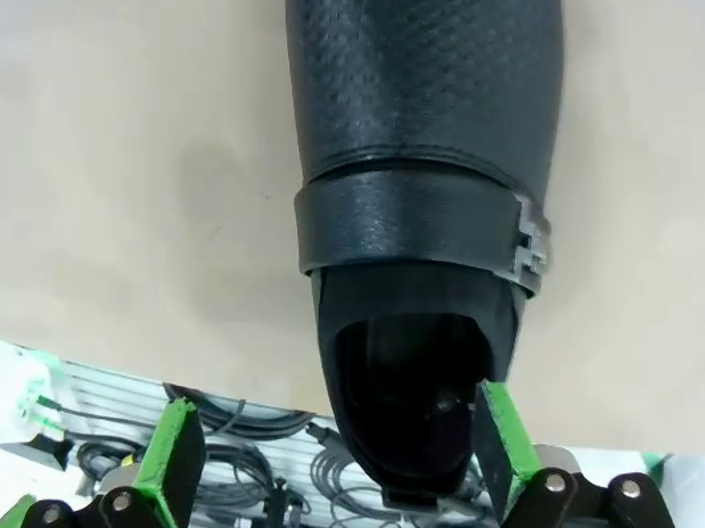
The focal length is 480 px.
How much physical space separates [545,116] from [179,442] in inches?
5.52

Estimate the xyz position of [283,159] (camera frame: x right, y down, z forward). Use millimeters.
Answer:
(-29, -44, 200)

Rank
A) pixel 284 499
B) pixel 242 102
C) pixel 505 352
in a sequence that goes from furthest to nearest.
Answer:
pixel 284 499
pixel 242 102
pixel 505 352

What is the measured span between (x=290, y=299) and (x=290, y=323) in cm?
1.7

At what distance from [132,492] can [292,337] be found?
0.178 m

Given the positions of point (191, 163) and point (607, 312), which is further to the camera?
point (607, 312)

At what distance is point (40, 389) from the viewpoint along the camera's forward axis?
20.83 inches

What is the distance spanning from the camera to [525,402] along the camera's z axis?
0.924 ft

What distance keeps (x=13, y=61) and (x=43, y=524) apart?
206 mm

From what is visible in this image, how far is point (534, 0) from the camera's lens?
0.398ft

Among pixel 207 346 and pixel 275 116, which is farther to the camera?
pixel 207 346

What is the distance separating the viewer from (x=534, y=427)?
0.299 metres

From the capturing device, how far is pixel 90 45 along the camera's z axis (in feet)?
0.562

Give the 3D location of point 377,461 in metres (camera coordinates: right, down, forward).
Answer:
(0.010, 0.073, 0.167)

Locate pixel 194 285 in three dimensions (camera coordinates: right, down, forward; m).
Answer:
(-0.085, 0.011, 0.249)

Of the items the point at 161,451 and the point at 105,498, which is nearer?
the point at 105,498

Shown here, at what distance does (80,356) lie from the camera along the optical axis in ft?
0.985

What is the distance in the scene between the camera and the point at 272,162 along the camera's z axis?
20.1cm

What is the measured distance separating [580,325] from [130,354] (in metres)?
0.277

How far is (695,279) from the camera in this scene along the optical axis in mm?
214

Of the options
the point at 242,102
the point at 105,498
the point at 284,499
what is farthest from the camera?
the point at 284,499

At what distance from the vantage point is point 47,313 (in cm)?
27.7

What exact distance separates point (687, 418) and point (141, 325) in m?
0.386
